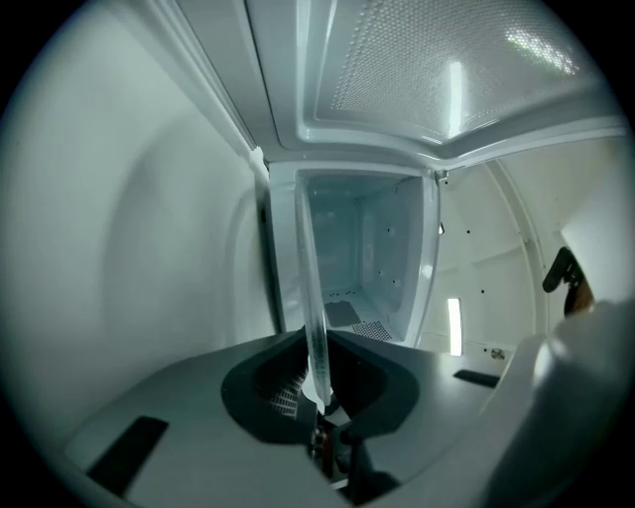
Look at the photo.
Camera distance of the surface at (294, 157)?
Answer: 13.5 centimeters
What is the distance between the camera and the surface at (428, 198)?
Answer: 17.4 centimeters
How far off is the surface at (329, 251) from whoever took this picture?
Answer: 43.4 centimeters
Need to know how much deeper the surface at (333, 254) is than the surface at (400, 313).
Answer: 19.1 centimeters
is the camera less than 7 centimeters away from the surface at (385, 169)
(yes/no)
Answer: no
For this image, determine the depth of the surface at (244, 200).
Answer: 13.2 centimeters
What's the distance between the surface at (329, 251) and the surface at (244, 200)?
Answer: 32.2 centimeters
how far apart the surface at (428, 198) and the surface at (333, 254)
Answer: 29.4 centimeters
